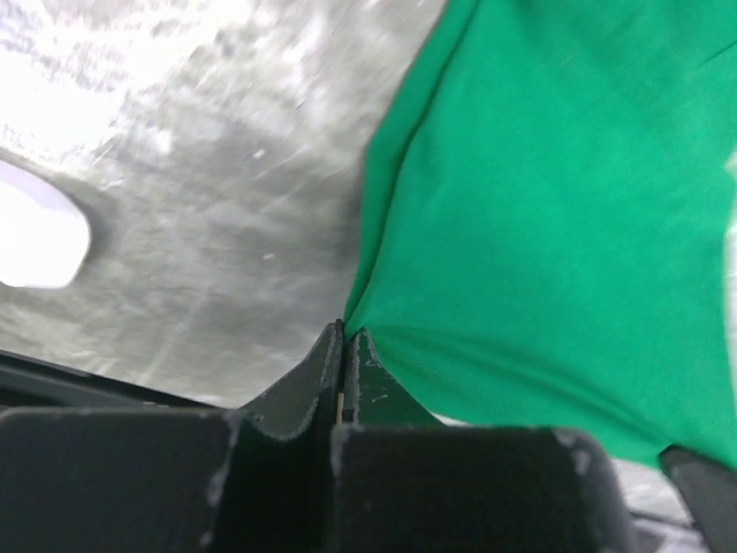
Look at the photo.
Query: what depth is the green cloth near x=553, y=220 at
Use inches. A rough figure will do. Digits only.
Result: 9
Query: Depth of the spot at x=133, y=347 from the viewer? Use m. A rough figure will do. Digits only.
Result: 0.19
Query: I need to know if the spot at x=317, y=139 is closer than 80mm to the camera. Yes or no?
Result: No
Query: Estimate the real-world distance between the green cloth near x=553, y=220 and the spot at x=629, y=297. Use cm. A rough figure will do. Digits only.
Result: 7
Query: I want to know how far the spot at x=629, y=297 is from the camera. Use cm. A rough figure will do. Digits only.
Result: 26
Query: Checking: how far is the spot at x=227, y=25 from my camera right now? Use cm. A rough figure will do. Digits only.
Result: 15
